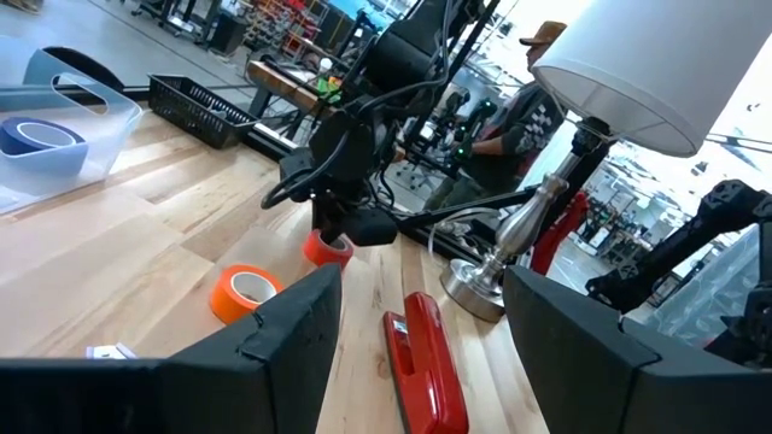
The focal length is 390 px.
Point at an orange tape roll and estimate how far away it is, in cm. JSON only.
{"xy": [247, 285], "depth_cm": 36.5}
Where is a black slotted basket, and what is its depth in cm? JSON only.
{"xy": [183, 101], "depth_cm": 60.7}
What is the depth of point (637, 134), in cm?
54.3
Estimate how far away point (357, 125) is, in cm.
37.4
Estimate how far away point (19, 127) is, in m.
0.371
